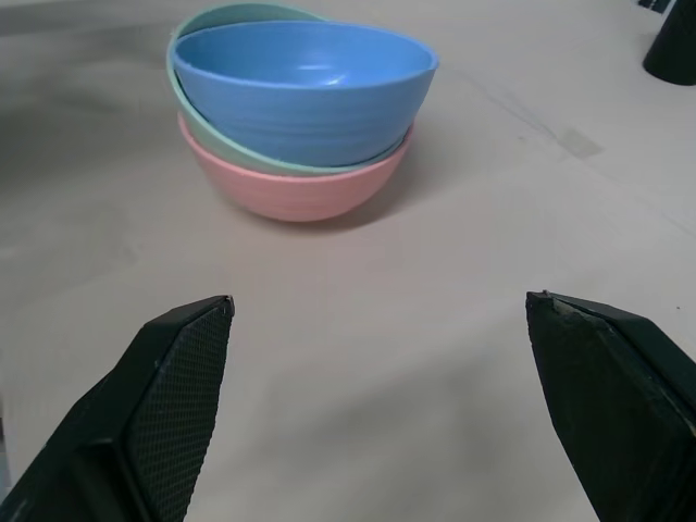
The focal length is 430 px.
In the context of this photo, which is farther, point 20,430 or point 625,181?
point 625,181

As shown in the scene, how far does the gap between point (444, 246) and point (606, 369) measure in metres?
0.19

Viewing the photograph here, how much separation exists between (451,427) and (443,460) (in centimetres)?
1.4

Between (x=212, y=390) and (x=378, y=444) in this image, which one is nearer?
(x=212, y=390)

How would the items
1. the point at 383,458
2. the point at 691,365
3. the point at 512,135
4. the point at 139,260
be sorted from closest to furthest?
the point at 691,365, the point at 383,458, the point at 139,260, the point at 512,135

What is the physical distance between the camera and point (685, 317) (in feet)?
0.78

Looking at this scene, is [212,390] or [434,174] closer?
[212,390]

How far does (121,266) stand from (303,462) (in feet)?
0.48

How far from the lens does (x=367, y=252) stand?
9.82 inches

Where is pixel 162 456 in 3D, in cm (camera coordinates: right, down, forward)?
(-2.7, 3.0, 6.5)

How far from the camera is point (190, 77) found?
0.20 metres

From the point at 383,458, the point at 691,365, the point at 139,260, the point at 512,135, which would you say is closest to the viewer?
the point at 691,365

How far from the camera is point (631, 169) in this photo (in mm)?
334

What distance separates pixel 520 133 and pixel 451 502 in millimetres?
297

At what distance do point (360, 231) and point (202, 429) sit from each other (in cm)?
19.0

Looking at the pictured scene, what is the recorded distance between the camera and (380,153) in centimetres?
22.2

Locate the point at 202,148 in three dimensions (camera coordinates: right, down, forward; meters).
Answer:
(-0.071, -0.057, 0.219)

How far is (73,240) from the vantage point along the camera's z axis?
242 millimetres

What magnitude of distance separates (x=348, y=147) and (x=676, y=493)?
0.18 metres

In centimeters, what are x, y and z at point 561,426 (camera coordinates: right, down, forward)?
(4.3, 3.3, 8.3)

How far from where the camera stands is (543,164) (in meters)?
0.33

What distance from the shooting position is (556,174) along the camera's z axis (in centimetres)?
32.0

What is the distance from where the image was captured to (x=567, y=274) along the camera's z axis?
0.823 ft
